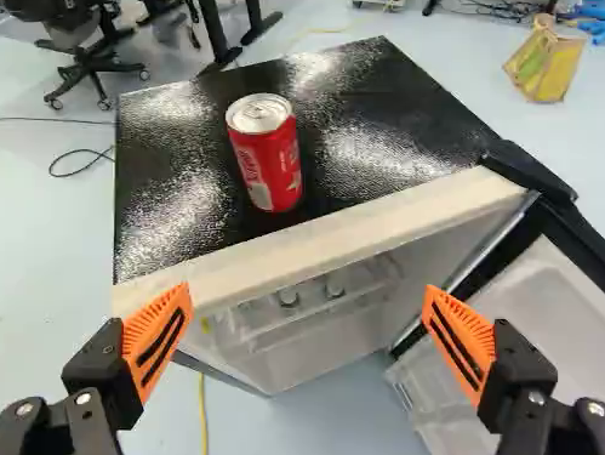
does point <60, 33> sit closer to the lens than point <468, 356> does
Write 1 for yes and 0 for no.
0
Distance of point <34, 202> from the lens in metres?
1.42
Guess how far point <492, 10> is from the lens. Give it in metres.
2.43
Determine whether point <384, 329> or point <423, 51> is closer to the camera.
point <384, 329>
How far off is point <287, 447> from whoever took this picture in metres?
0.83
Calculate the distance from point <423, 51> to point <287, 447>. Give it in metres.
2.48
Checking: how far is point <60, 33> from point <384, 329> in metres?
2.29
